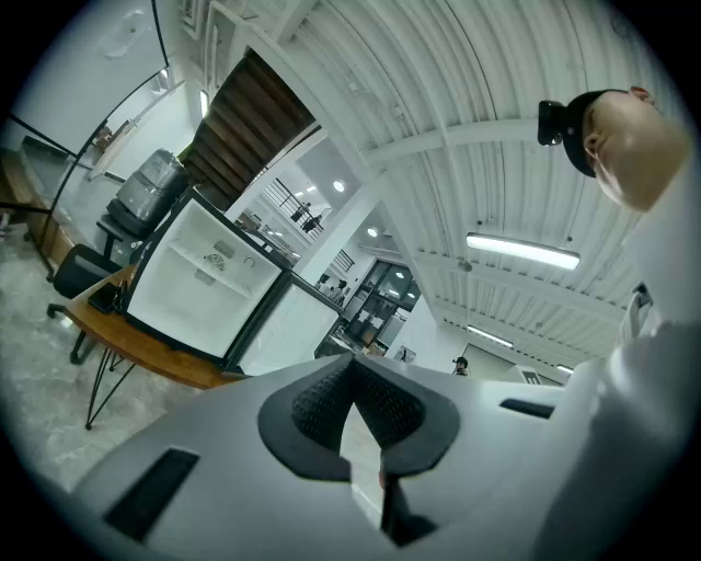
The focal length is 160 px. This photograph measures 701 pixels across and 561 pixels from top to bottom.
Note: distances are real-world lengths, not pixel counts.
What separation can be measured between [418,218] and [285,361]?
7.951 feet

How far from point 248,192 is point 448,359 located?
618.3cm

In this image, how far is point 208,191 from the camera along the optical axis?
216.3 centimetres

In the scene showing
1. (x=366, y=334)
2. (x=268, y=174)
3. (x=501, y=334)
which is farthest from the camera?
(x=366, y=334)

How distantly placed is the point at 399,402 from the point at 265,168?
3.386m

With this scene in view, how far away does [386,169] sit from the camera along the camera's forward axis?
73.46 inches

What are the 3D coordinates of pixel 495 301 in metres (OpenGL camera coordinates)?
(2.784, -0.459, -2.581)

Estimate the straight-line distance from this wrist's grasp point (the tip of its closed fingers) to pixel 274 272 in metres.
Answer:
0.549

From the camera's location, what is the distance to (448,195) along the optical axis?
1631mm

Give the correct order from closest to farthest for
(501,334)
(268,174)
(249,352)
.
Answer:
(249,352) → (268,174) → (501,334)

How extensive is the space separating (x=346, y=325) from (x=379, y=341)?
1145 millimetres

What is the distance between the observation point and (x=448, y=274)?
9.696 ft

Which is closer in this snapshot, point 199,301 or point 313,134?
point 199,301

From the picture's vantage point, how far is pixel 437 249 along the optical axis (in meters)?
2.589

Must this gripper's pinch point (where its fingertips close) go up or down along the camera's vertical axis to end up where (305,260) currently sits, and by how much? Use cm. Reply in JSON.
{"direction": "up", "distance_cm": 23.6}

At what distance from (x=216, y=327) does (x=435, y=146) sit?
1.918 m

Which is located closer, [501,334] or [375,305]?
[501,334]

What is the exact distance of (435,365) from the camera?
4.594 metres

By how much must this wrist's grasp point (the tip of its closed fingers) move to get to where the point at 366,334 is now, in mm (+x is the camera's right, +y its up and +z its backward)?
(464, -1718, -4883)

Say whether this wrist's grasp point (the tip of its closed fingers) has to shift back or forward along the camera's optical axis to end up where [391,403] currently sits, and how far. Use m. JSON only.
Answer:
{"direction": "back", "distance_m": 0.038}

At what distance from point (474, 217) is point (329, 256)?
175.8cm

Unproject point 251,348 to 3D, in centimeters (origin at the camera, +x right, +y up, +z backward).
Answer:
(-35.7, -25.4, -51.3)

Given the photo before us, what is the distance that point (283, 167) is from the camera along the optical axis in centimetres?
139.4

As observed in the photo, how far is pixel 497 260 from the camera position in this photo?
6.091 feet

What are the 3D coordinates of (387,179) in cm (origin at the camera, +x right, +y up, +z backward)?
(46.9, 129.6, -194.9)

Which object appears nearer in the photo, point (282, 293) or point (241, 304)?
point (282, 293)

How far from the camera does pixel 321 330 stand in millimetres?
781
